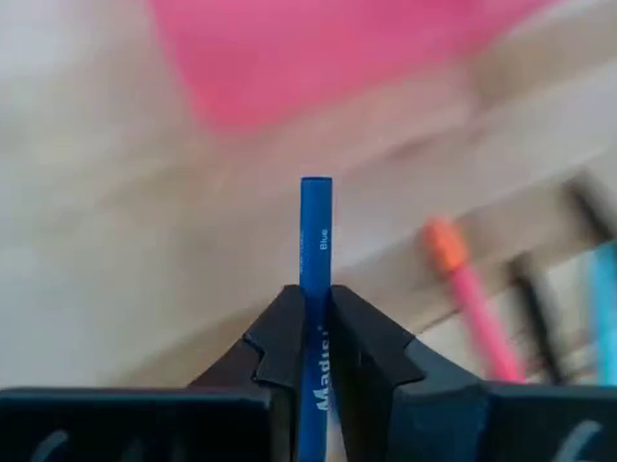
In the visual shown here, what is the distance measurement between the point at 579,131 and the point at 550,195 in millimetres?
40

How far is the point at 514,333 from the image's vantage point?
213 mm

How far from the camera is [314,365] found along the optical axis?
0.311 ft

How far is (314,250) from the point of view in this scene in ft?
0.328

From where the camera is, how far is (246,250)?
187mm

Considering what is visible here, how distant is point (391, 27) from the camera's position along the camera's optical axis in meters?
0.212

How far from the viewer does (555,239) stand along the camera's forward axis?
0.732 feet

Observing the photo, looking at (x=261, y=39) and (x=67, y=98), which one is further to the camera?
(x=261, y=39)

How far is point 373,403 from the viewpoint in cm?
6.8

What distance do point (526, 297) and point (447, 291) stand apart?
0.140 ft

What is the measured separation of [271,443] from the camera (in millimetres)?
38

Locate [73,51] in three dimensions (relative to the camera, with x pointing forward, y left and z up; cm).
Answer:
(17.7, 10.4, 7.9)

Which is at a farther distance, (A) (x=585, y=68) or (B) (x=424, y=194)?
(A) (x=585, y=68)

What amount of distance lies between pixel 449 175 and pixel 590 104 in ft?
0.312

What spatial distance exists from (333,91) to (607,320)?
0.185 m

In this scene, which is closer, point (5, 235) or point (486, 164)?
point (5, 235)

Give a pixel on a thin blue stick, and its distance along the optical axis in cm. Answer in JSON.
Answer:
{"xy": [315, 231], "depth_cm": 10.0}

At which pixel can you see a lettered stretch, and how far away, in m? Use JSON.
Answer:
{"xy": [316, 336], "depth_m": 0.097}

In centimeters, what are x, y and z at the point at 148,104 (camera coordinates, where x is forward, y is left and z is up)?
(18.2, 7.2, 5.7)
